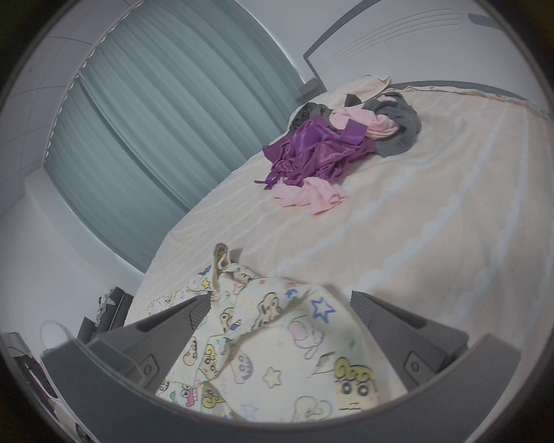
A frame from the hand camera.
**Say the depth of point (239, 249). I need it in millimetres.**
303 mm

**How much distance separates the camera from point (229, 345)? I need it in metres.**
0.153 m

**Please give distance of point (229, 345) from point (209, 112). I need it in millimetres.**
1572 mm

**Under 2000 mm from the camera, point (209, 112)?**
Yes

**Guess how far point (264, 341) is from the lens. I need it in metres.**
0.144 m

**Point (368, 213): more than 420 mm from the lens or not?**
No

